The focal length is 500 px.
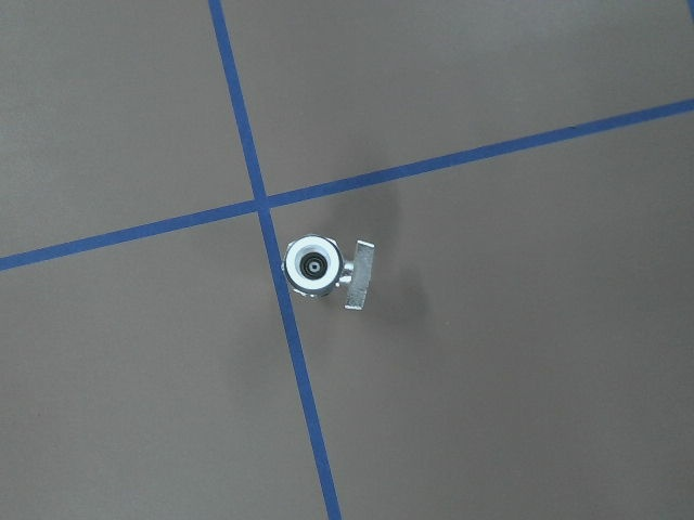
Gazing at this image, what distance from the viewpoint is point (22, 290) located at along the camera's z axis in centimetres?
40.3

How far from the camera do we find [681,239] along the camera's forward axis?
421 millimetres

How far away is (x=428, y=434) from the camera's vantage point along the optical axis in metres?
0.405

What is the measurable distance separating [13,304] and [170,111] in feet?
0.659

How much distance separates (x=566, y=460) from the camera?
1.336ft

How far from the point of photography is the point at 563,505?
0.405 m

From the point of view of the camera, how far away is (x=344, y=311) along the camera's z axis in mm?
409

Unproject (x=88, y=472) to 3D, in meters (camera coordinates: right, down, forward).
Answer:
(-0.204, 0.166, 0.396)

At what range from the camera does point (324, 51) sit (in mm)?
421

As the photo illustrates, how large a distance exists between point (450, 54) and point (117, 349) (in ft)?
1.200

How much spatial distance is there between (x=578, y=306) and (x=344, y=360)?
0.198 m

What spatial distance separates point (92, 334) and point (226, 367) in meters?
0.110

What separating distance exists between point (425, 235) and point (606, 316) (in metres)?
0.164

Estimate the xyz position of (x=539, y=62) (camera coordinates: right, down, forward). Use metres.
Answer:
(0.163, -0.170, 0.426)

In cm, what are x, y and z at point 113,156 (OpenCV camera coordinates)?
(-19.1, -8.7, 41.1)

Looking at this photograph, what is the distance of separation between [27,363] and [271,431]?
202 millimetres

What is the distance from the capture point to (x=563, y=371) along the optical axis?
0.411 meters

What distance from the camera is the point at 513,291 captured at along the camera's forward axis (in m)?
0.414
